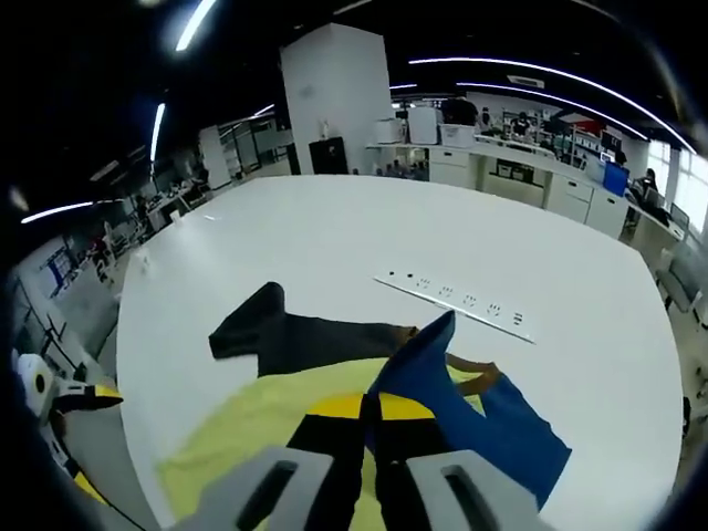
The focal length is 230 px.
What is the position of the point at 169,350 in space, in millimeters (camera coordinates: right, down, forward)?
(-386, 128, 328)

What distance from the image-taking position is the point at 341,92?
6.162ft

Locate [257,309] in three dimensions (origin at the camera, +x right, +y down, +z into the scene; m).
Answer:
(-0.172, 0.038, 0.343)

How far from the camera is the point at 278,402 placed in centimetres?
24.4

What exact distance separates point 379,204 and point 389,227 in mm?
171

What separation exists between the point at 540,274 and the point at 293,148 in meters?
3.372

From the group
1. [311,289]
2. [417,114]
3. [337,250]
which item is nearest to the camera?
[311,289]

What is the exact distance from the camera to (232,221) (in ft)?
2.646

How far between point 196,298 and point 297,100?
2.937 m

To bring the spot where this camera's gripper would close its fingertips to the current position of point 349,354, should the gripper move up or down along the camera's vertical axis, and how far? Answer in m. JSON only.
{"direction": "down", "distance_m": 0.034}

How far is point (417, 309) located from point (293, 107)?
3.143 metres

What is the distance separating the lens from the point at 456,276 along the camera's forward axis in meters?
0.389

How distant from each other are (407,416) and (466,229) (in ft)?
1.705

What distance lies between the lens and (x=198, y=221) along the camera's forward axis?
3.161 ft

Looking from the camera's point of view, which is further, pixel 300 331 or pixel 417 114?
pixel 417 114

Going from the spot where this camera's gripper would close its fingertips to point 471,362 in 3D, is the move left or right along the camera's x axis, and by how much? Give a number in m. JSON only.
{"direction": "right", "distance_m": 0.121}

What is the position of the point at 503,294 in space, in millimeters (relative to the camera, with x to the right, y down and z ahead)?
(229, 16, 339)

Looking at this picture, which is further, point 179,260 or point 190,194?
point 190,194

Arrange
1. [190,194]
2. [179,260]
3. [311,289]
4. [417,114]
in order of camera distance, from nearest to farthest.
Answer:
[311,289] → [179,260] → [417,114] → [190,194]

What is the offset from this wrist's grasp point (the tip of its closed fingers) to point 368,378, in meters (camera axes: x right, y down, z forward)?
(-0.007, 0.055, 0.133)

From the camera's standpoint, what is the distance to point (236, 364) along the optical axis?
0.983ft

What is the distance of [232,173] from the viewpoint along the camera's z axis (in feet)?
15.452

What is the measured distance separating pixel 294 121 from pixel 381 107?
111.1 centimetres

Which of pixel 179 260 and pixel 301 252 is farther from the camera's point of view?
pixel 179 260

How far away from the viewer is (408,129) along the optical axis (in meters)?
1.911

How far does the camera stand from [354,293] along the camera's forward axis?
388 mm

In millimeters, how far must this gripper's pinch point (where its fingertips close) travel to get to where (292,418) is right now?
167
